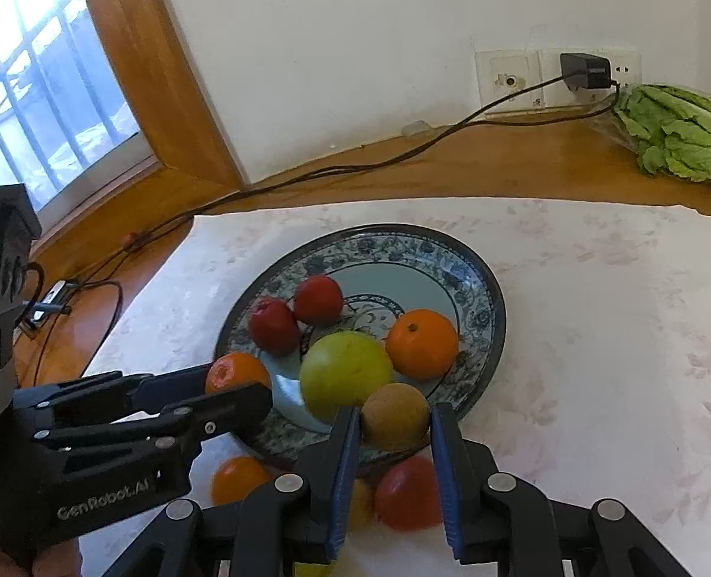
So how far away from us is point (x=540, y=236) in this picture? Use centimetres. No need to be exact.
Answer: That's 23 centimetres.
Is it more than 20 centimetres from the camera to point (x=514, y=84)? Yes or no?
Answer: Yes
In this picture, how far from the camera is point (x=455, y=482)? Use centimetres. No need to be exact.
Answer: Somewhere near 7 centimetres.
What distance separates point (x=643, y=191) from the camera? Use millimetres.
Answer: Somewhere near 246 millimetres.
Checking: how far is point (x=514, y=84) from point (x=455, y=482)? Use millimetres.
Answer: approx 480 millimetres
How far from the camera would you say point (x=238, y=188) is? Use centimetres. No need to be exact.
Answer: I'd say 47 centimetres.
